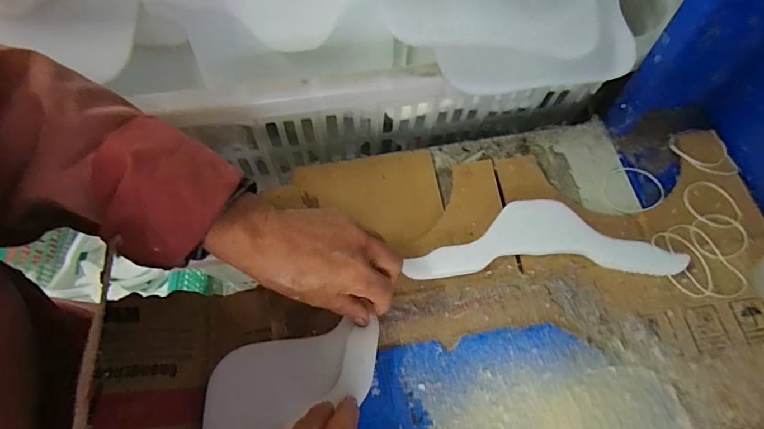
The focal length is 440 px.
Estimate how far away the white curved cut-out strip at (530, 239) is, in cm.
42.2
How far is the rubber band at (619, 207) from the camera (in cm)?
45.8
